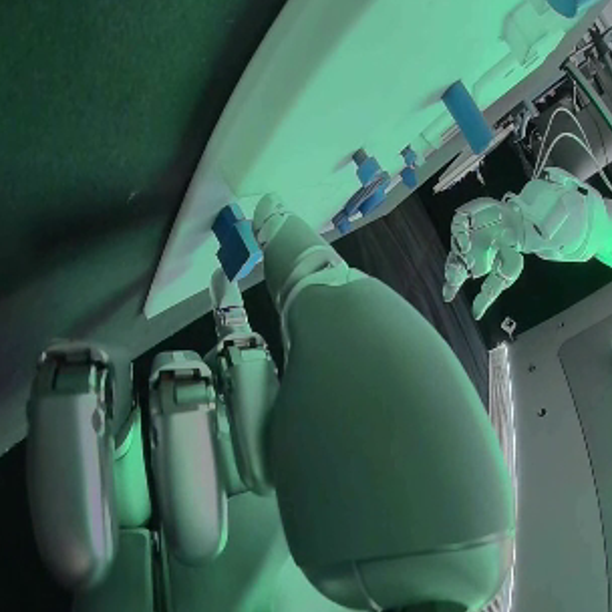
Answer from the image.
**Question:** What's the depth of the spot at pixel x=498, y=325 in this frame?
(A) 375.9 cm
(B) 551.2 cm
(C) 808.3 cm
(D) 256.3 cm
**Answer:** (D)

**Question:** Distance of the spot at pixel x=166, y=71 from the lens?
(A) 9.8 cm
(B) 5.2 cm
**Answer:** (B)

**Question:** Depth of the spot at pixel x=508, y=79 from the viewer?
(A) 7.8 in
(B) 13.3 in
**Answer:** (A)

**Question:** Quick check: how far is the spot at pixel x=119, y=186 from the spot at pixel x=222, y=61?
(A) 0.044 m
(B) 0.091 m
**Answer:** (A)

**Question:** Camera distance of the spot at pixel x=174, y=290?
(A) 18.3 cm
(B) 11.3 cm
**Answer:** (A)

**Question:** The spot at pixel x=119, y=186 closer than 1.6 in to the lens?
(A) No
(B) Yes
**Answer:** (A)

